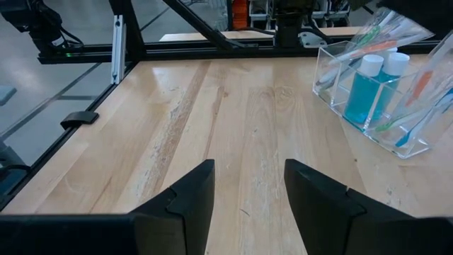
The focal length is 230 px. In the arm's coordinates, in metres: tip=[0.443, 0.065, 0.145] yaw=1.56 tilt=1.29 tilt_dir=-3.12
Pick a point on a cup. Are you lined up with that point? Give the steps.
Cup: pixel (375, 100)
Going straight down, the gripper lands: below the picture
Error right in the picture ≈ 0.165 m
Error up in the picture ≈ 0.171 m
Picture right, in the arm's axes = (cos(yaw), sin(yaw)) = (cos(1.56), sin(1.56)) = (0.011, 1.000)
Picture up, in the arm's axes = (-sin(yaw), cos(yaw)) = (-1.000, 0.011)
Move = error right × picture right + error up × picture up = 0.165 × (0.011, 1.000) + 0.171 × (-1.000, 0.011) = (-0.169, 0.167) m
Target = tip + move = (0.443, 0.065) + (-0.169, 0.167) = (0.274, 0.232) m
Length of the move = √((-0.169)² + 0.167²) = 0.238 m
Lined up (within 0.02 m)? 0.238 ≥ 0.02, so no
